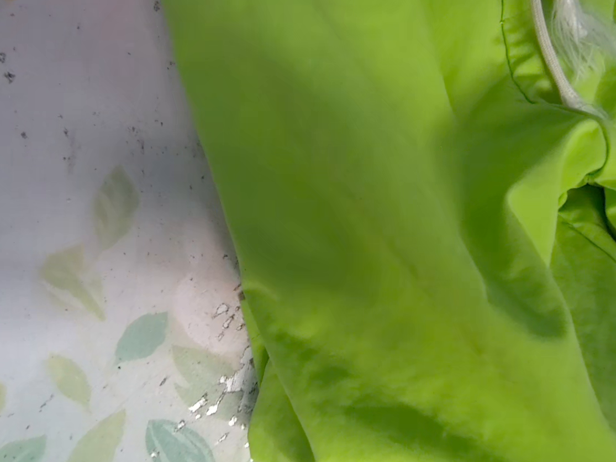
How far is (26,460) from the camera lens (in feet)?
0.49

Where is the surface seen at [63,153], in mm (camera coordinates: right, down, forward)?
(-97, -28, 154)

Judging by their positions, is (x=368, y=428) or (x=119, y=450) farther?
(x=119, y=450)

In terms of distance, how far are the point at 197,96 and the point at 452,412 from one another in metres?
0.15

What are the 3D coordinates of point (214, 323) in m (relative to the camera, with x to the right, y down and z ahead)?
(-0.044, 0.042, 0.173)

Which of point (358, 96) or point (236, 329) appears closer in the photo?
point (358, 96)

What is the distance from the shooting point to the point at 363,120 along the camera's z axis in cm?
14.2

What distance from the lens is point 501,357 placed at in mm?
125

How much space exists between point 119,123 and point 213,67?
0.150 feet

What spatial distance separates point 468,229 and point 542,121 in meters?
0.07

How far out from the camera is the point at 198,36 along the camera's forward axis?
15.0 centimetres

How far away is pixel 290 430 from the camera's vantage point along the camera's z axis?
5.53 inches

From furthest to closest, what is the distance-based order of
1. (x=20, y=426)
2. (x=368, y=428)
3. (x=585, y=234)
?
(x=585, y=234), (x=20, y=426), (x=368, y=428)

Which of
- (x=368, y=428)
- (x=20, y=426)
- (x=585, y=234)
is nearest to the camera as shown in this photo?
(x=368, y=428)

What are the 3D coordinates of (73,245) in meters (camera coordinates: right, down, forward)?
(-0.096, 0.006, 0.156)

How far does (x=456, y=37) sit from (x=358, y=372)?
0.17m

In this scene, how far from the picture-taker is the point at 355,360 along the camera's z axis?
0.454ft

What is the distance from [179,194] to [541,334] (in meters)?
0.15

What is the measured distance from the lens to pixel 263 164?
14.9 centimetres

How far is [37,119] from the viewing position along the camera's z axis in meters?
0.15

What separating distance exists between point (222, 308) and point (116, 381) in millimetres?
54

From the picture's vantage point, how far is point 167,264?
0.17 metres

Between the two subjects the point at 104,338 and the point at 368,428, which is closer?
the point at 368,428
